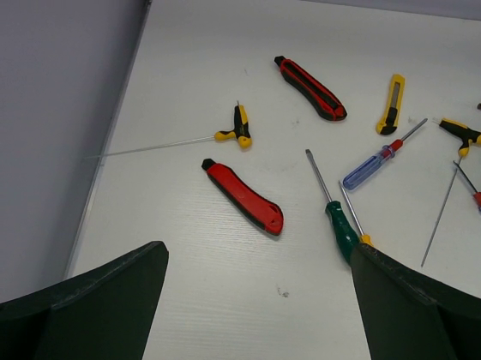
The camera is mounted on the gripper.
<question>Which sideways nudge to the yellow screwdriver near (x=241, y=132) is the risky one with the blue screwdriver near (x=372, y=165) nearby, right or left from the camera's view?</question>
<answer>right</answer>
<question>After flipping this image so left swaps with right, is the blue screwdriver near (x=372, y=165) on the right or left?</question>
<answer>left</answer>
